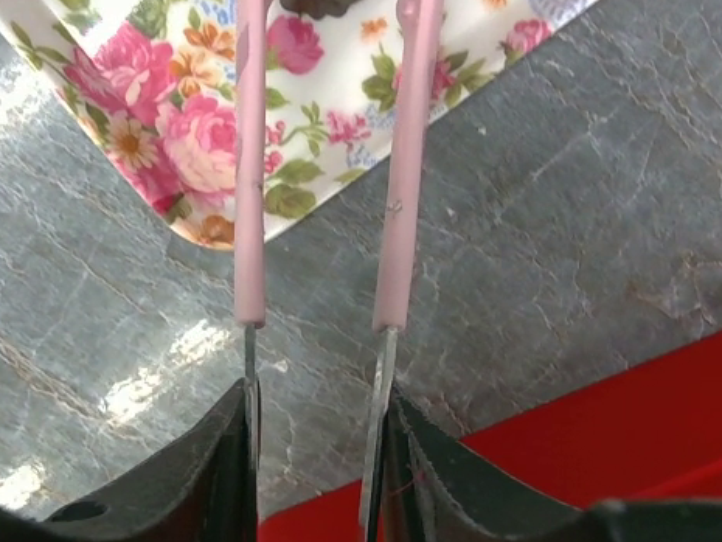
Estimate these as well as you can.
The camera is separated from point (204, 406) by 19.8 centimetres.
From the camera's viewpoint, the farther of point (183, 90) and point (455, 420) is point (455, 420).
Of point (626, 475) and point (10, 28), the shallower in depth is point (10, 28).
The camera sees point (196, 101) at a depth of 16.9 centimetres.
